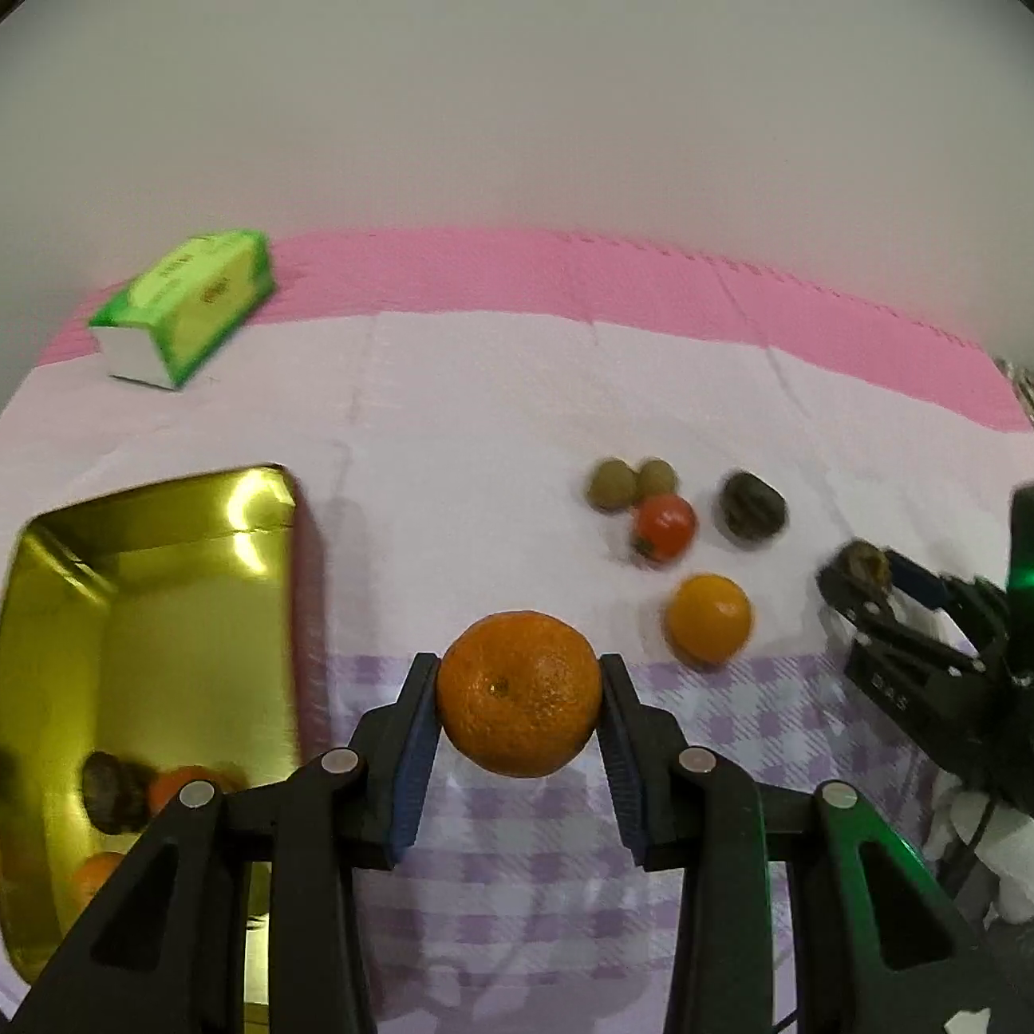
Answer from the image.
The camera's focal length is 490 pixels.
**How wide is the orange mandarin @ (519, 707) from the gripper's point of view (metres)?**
A grasp on the orange mandarin @ (519, 707) requires a jaw opening of about 0.036 m.

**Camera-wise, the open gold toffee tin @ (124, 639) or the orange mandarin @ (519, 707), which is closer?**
In the comparison between the open gold toffee tin @ (124, 639) and the orange mandarin @ (519, 707), the closer to the camera is the orange mandarin.

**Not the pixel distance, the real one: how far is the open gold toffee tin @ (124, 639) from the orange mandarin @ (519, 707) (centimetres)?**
The vector from the open gold toffee tin @ (124, 639) to the orange mandarin @ (519, 707) has a length of 21.5 cm.

